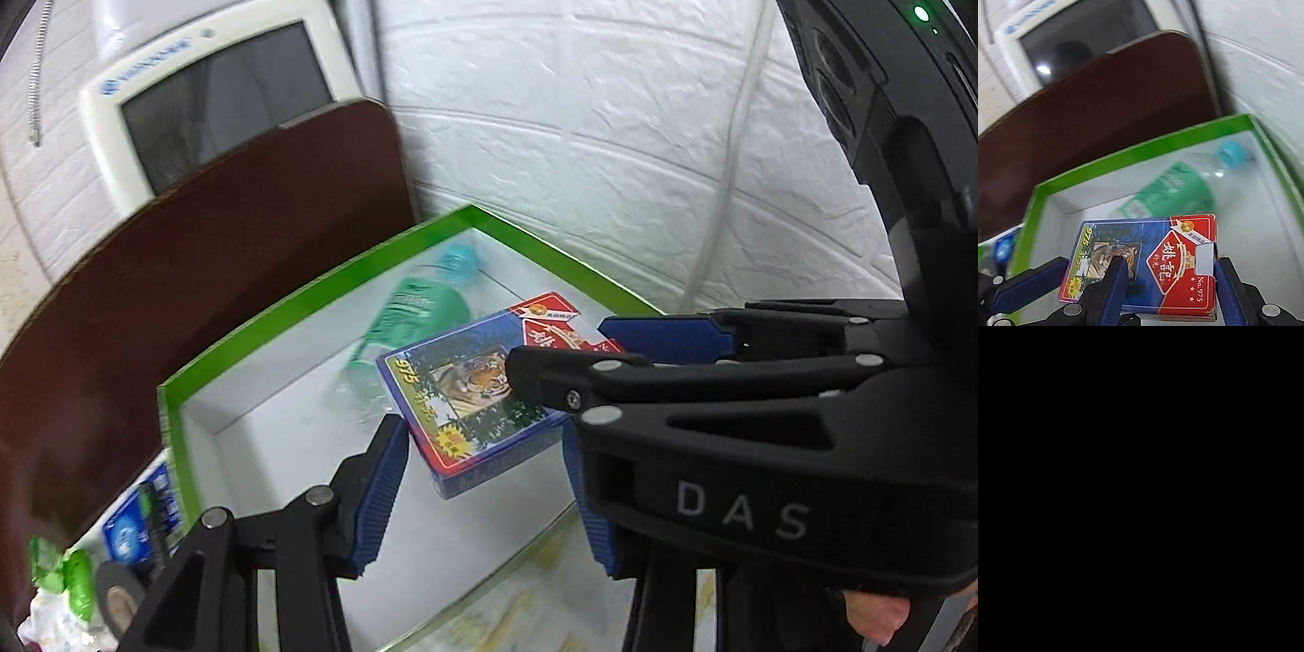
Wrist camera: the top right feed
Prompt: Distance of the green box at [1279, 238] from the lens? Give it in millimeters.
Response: That's 196 millimeters.

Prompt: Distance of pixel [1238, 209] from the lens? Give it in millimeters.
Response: That's 238 millimeters.

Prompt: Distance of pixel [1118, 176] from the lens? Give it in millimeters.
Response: That's 299 millimeters.

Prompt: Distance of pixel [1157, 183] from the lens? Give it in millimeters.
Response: That's 231 millimeters.

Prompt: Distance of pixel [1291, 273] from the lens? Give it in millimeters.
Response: That's 168 millimeters.

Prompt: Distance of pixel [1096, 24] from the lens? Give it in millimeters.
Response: That's 265 millimeters.

